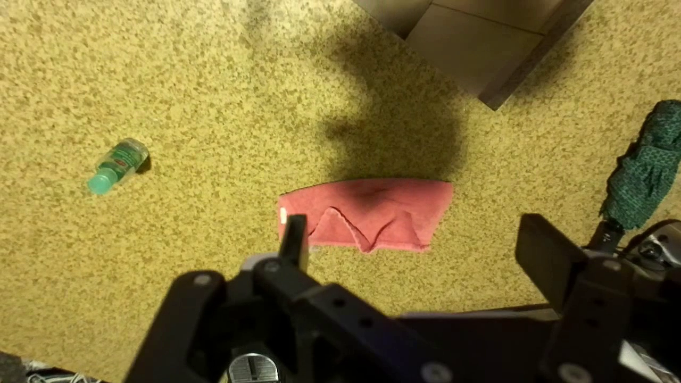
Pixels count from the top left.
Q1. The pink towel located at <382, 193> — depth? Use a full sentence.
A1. The pink towel located at <382, 193> is at a depth of 61.6 centimeters.

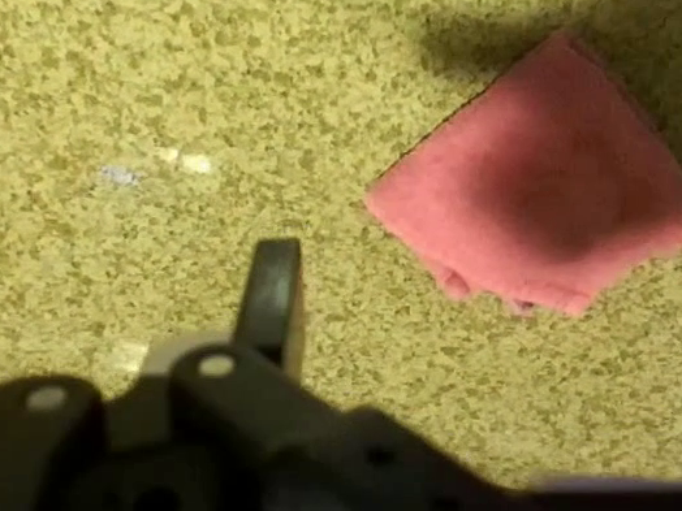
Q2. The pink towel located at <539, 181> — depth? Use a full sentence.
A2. The pink towel located at <539, 181> is at a depth of 46.3 centimeters.

